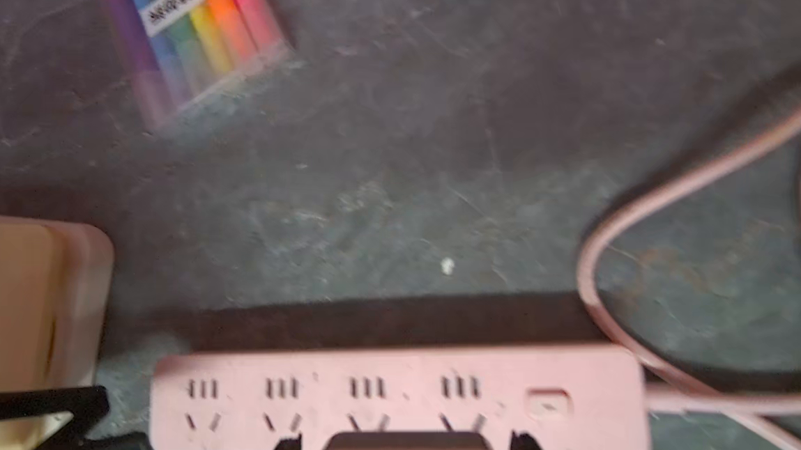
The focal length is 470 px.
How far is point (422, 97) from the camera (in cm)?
26.0
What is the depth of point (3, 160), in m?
0.318
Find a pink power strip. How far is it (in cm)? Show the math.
Pixel: (231, 403)
Endpoints: (151, 405), (645, 405)
Apparent span = 645 - 151 = 494 px
Real span ≈ 22.9 cm
Depth = focal length * real span / apparent span = 470 * 22.9 / 494 = 21.8 cm
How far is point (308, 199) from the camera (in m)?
0.265
